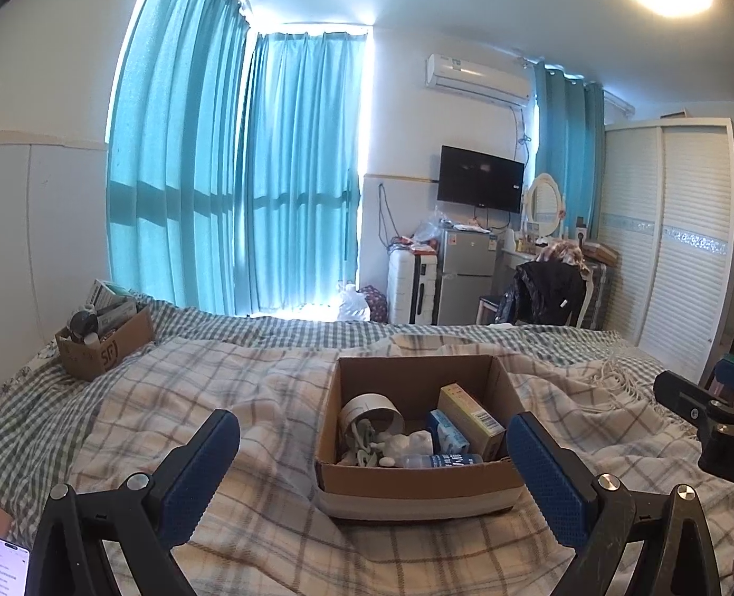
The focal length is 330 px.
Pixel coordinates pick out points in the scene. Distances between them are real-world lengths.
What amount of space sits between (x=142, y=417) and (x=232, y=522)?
0.210 metres

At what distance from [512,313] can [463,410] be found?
4.322ft

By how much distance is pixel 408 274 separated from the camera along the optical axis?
212.0 cm

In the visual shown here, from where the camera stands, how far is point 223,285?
200.6cm

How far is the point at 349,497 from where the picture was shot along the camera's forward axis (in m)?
0.266

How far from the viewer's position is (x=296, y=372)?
0.516m

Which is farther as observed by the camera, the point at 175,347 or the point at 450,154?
the point at 450,154

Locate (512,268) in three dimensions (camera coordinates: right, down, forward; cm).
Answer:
(109.3, -23.7, 227.1)

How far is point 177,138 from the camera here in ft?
3.896

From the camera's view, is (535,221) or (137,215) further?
(535,221)

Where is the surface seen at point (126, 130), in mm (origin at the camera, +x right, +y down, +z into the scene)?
(-845, -610, 795)

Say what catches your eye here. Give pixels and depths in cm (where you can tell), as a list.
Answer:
- small bottle [439,461]
- phone [7,587]
- open cardboard box [416,479]: 25.4 cm
- blue-white pack [447,432]: 35.5 cm
- yellow carton [471,416]: 35.3 cm
- tape roll [369,408]: 36.4 cm

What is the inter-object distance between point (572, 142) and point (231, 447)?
128.93 inches

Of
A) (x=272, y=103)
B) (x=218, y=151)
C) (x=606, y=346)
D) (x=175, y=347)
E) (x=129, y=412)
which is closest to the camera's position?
(x=129, y=412)

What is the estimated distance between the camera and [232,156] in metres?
2.015

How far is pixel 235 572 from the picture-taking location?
162mm

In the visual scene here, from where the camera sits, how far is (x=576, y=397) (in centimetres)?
45.4

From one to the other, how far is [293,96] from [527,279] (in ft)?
6.984
